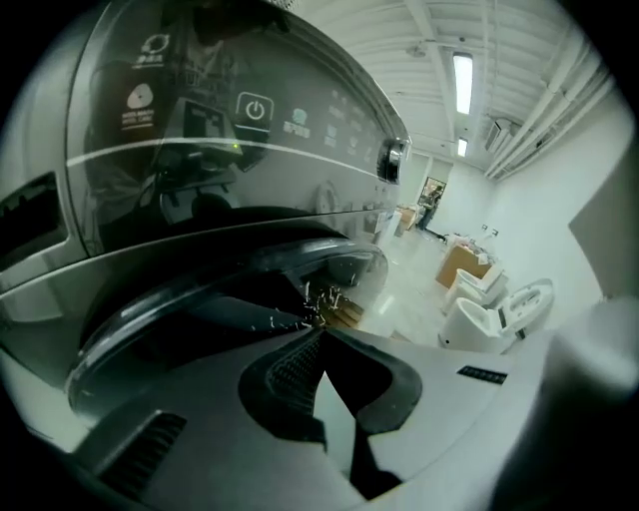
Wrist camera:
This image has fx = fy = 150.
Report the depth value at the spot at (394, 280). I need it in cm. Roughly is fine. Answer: 183 centimeters
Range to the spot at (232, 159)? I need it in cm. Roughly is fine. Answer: 6 centimeters
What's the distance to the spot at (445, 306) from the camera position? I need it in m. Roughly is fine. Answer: 1.41 meters
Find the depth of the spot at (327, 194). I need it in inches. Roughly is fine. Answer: 5 inches
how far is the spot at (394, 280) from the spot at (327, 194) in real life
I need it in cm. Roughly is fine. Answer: 200 centimeters
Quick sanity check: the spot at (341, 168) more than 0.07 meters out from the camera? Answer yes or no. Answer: Yes
